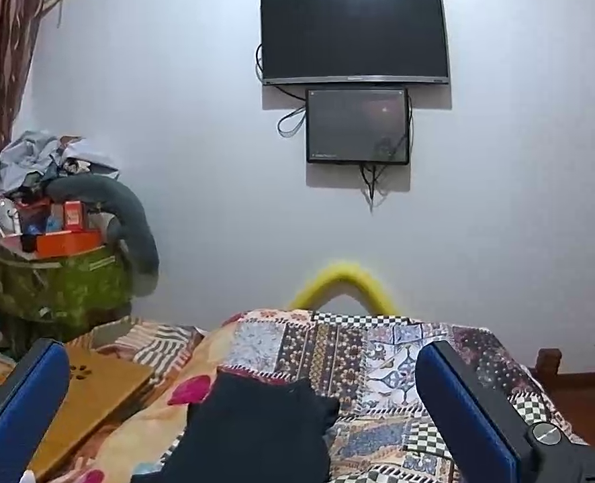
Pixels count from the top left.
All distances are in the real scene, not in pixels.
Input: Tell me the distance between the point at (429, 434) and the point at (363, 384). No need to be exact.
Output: 26 cm
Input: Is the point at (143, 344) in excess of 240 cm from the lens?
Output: no
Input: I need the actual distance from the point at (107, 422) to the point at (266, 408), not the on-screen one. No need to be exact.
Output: 37 cm
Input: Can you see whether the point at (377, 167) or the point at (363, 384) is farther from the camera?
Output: the point at (377, 167)
